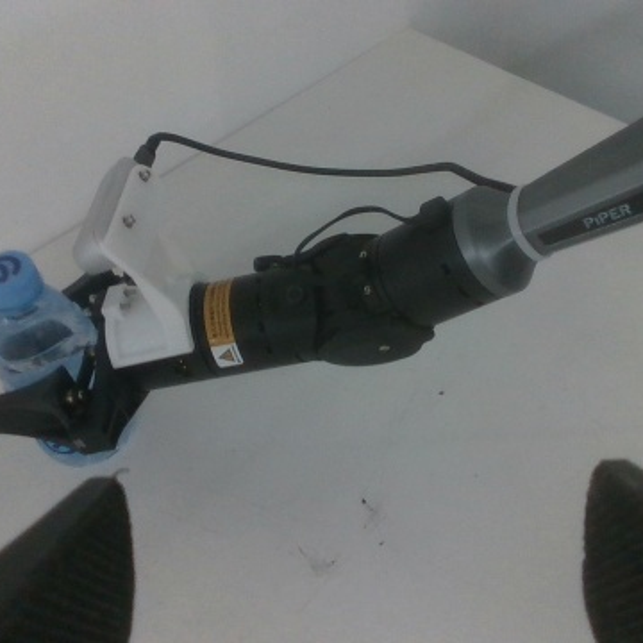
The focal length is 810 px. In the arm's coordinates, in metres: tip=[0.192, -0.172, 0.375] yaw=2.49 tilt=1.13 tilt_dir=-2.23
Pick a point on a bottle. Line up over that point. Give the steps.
Bottle: pixel (36, 349)
Spot straight below the gripper: below the picture
Error right in the picture ≈ -0.167 m
Error up in the picture ≈ 0.237 m
Picture right, in the arm's axes = (cos(yaw), sin(yaw)) = (cos(2.49), sin(2.49)) = (-0.795, 0.606)
Picture up, in the arm's axes = (-sin(yaw), cos(yaw)) = (-0.606, -0.795)
Move = error right × picture right + error up × picture up = -0.167 × (-0.795, 0.606) + 0.237 × (-0.606, -0.795) = (-0.011, -0.290) m
Goal = tip + move = (0.192, -0.172) + (-0.011, -0.290) = (0.181, -0.462) m
Distance to move = √((-0.011)² + (-0.290)²) = 0.290 m
Lined up to begin with (within 0.02 m)? 0.290 ≥ 0.02, so no
